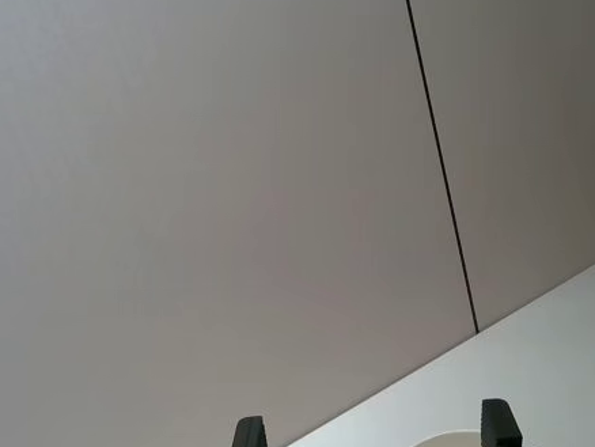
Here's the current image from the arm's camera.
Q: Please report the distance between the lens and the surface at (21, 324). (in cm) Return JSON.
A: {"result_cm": 43.7}
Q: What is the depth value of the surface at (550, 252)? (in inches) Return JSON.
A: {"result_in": 26.1}
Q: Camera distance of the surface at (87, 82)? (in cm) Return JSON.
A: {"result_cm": 43.0}
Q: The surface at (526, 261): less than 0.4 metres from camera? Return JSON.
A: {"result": false}
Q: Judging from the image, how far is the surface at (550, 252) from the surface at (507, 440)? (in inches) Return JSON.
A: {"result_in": 22.5}
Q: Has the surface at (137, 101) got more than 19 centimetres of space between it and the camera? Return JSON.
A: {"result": true}
